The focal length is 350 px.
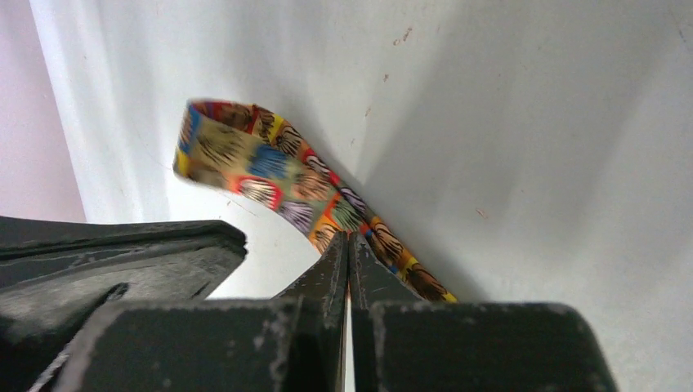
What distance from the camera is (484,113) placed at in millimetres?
108

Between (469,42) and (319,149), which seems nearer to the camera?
(469,42)

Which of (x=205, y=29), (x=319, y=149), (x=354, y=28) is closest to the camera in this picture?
(x=354, y=28)

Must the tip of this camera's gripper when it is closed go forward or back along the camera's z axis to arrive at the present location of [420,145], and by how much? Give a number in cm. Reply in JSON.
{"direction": "back", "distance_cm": 2.4}

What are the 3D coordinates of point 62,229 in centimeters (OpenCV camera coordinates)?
(-9.0, 1.0, 10.9)

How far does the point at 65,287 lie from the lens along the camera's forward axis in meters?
0.10

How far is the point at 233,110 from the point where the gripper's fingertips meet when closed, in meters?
0.07

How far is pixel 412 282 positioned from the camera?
136 millimetres

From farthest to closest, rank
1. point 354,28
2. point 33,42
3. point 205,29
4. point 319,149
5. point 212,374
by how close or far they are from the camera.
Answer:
point 33,42, point 205,29, point 319,149, point 354,28, point 212,374

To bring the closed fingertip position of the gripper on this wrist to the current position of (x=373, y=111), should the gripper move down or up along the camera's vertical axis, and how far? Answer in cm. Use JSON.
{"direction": "up", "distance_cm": 5.0}

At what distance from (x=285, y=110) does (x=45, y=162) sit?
500mm

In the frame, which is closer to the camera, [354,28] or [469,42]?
[469,42]

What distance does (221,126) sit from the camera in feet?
0.47

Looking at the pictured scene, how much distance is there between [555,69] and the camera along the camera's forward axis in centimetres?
9.3

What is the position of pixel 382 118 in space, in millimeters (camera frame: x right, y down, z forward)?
(12, -30, 133)

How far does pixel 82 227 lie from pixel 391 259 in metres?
0.11

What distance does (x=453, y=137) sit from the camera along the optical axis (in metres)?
0.12

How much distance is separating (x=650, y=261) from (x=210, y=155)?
152 millimetres

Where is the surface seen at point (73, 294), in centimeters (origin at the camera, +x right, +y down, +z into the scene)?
(-8.3, 2.9, 10.4)

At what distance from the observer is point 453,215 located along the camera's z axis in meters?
0.12

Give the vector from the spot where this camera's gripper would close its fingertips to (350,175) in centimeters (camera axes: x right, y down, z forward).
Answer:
(0.1, -2.7, 0.2)

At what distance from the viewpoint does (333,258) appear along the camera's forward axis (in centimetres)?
10.9

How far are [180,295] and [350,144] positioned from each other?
0.09 m

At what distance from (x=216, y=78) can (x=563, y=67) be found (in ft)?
0.56

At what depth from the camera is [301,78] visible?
0.15 meters

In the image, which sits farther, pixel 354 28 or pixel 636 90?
pixel 354 28
